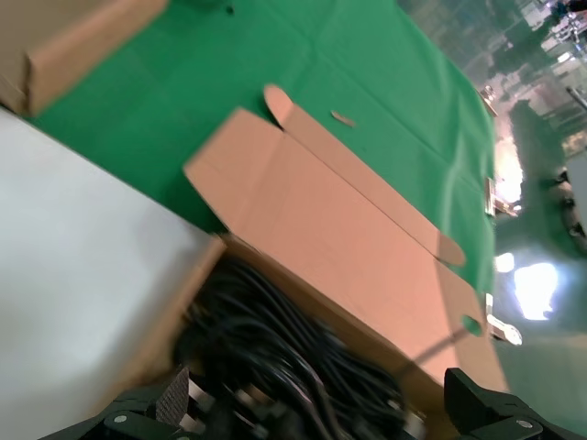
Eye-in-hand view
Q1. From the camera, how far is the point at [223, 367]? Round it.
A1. 21 cm.

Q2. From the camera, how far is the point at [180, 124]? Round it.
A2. 30 cm.

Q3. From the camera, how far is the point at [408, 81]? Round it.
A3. 55 cm.

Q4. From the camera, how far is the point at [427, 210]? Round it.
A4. 46 cm.

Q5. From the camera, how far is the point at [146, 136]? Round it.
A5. 28 cm.

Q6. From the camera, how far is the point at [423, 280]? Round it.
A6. 37 cm.

